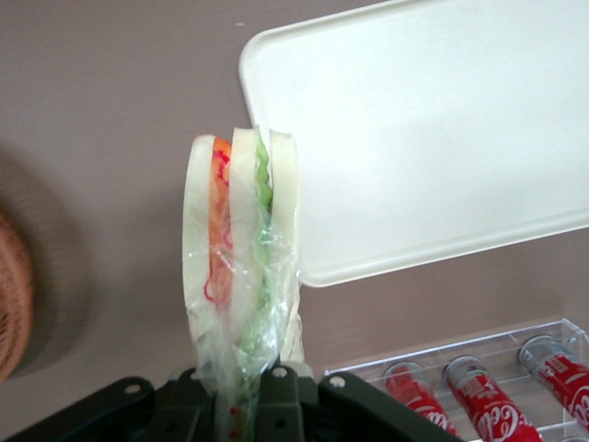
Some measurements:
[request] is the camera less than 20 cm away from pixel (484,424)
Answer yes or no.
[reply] no
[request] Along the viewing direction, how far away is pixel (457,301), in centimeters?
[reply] 42.7 cm
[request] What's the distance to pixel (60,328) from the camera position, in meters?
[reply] 0.415 m
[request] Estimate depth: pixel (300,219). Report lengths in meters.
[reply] 0.387 m
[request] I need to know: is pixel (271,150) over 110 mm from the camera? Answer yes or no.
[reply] yes
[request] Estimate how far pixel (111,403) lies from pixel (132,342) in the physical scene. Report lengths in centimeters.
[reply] 37.0 cm
